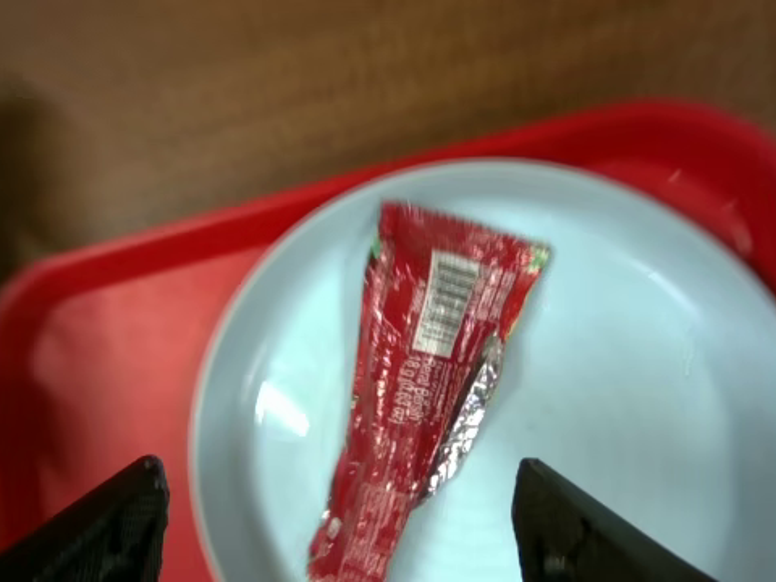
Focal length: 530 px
Input: If the left half of the photo were blacked out, could you still see the part of the plate seen at [662, 396]?
Output: Yes
Input: Splitting the image down the middle and listing items per half, on which half's list, left or right, does the plate seen at [662, 396] appear?
Output: Right
